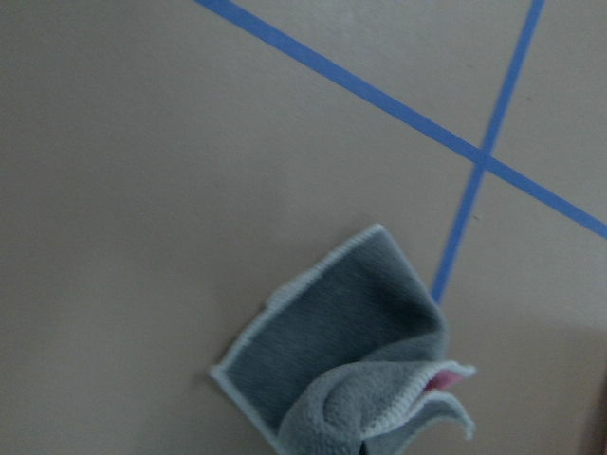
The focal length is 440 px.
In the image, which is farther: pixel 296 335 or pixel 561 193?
pixel 561 193

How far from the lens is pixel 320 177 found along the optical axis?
258mm

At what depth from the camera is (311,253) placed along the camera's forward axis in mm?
258

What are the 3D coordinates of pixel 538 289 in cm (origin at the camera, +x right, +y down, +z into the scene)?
(16.9, 4.6, 31.7)

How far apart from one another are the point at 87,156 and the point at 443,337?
236mm

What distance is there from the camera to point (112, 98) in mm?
220

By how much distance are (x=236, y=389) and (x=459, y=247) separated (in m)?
0.168

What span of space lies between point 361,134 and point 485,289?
0.138 metres

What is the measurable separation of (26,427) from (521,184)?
1.077 ft

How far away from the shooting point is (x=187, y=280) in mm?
235

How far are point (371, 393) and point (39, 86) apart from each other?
213mm

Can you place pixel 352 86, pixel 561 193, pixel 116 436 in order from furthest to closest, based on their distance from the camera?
pixel 561 193, pixel 352 86, pixel 116 436

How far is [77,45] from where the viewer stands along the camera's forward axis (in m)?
0.214

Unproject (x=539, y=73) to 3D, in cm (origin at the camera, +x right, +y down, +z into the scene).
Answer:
(16.6, -10.8, 30.9)

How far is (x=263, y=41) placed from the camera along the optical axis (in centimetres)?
24.4

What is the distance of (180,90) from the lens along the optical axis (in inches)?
9.08

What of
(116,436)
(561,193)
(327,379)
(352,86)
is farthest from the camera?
(561,193)

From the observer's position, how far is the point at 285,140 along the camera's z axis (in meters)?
0.250

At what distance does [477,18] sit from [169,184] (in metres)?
0.227

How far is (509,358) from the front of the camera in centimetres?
31.1

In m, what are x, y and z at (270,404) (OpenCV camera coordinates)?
(-0.019, 0.102, 0.250)

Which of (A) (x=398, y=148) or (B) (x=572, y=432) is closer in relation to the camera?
(A) (x=398, y=148)

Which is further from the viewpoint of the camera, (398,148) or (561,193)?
(561,193)
